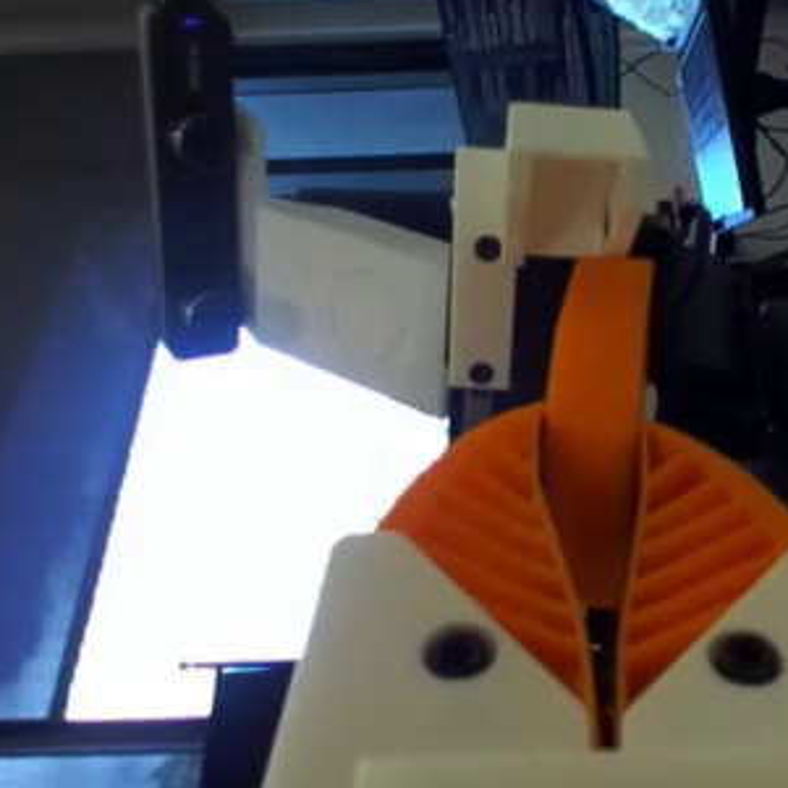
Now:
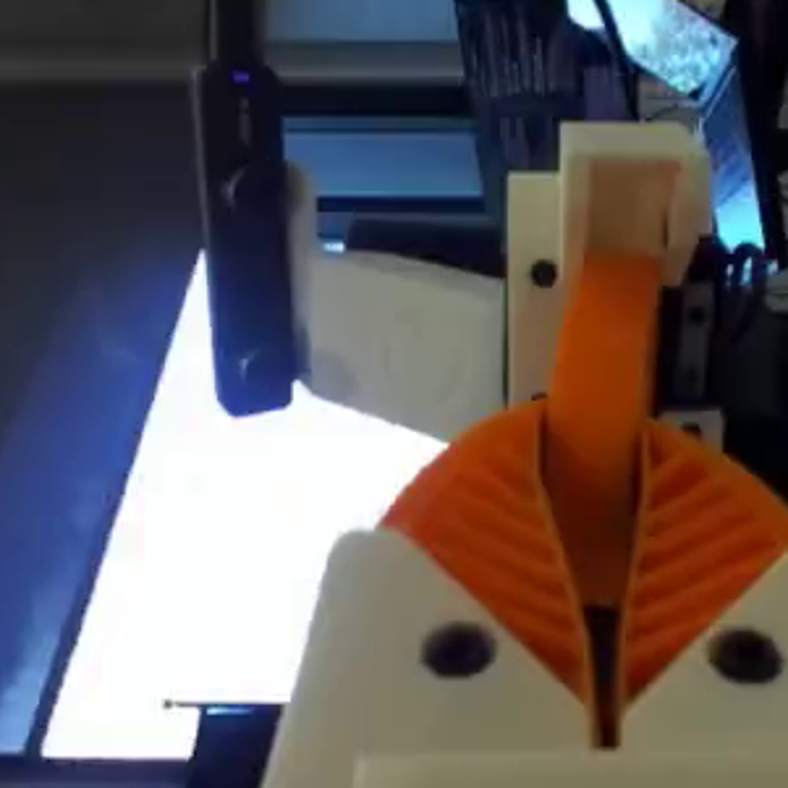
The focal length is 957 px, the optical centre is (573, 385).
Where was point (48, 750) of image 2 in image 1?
[71, 714]
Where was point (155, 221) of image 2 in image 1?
[143, 189]
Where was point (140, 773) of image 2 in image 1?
[162, 732]
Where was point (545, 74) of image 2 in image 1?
[524, 24]
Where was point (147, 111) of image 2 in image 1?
[128, 78]
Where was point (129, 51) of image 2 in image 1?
[105, 17]
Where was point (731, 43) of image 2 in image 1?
out of view
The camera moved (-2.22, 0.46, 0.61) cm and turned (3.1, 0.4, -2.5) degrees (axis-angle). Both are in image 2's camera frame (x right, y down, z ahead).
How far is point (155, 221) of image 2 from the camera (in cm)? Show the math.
In image 1: (143, 189)
Lens distortion: small
Corrected for the turn = (143, 189) rotated by (-3.1, -0.4, 2.5) degrees = (147, 223)
Parallax in x = 147 - 155 = -8 px, too small to triangulate
Depth ≈ 206.6 cm
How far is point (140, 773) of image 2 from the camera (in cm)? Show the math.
In image 1: (162, 732)
Lens distortion: small
Corrected for the turn = (162, 732) rotated by (-3.1, -0.4, 2.5) degrees = (129, 774)
Parallax in x = 129 - 140 = -11 px
Pixels from centre = 129 - 573 = -444 px
Depth = (focal length × move right - pixels from centre × move ahead) / parallax = (957 × (-2.22) - (-444) × 0.61) / (-11) = (-2124.54 - (-270.84)) / (-11) = -1853.7 / (-11) = 168.5 cm
